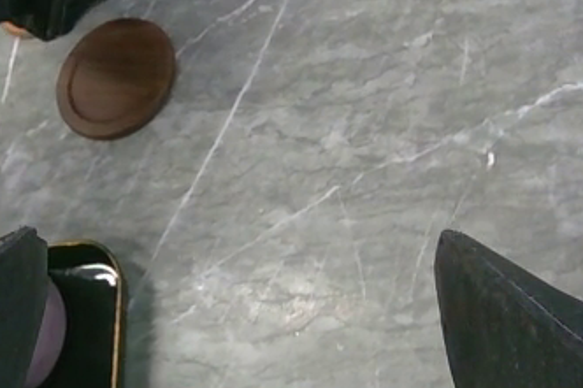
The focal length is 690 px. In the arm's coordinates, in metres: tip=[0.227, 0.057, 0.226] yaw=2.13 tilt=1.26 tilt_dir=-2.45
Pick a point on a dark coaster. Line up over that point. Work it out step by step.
Dark coaster: pixel (120, 72)
Where the gripper would land: (419, 342)
Error right in the image ≈ -0.185 m
Error up in the image ≈ 0.181 m
Image right, in the arm's axes = (cos(yaw), sin(yaw)) = (cos(2.13), sin(2.13)) = (-0.531, 0.848)
Image up, in the arm's axes = (-sin(yaw), cos(yaw)) = (-0.848, -0.531)
Move = error right * image right + error up * image up = -0.185 * (-0.531, 0.848) + 0.181 * (-0.848, -0.531) = (-0.055, -0.253) m
Goal = tip + move = (0.227, 0.057) + (-0.055, -0.253) = (0.172, -0.196) m
Length of the move = sqrt((-0.055)^2 + (-0.253)^2) = 0.259 m
Lined up before moving (within 0.02 m)? 0.259 >= 0.02, so no
